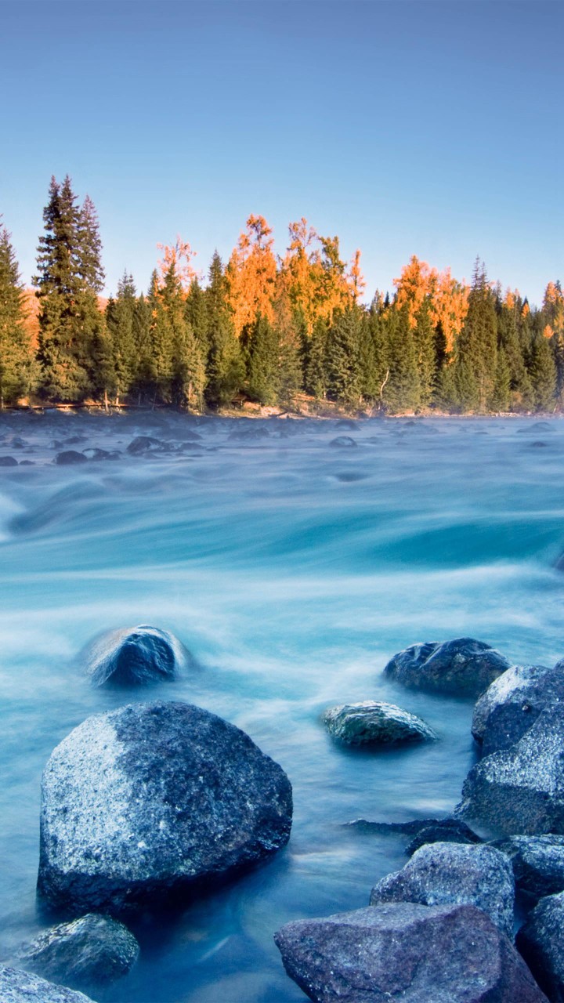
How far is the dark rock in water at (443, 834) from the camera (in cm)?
374.2
